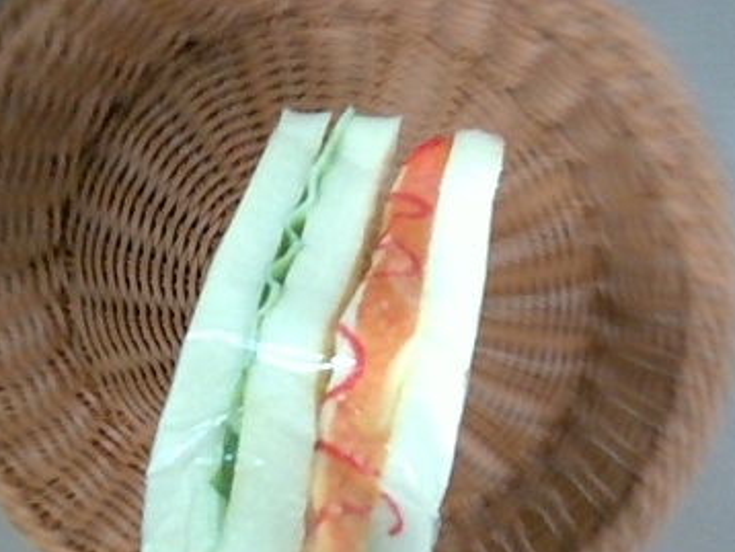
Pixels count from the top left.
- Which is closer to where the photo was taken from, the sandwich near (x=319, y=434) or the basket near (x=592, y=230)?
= sandwich
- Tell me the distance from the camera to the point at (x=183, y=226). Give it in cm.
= 31.9
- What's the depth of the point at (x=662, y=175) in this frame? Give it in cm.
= 25.2
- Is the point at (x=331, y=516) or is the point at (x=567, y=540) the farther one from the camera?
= point at (x=567, y=540)
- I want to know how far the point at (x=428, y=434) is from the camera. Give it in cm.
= 13.3
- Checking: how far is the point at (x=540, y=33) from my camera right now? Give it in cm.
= 25.5
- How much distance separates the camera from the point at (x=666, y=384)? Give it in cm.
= 28.0
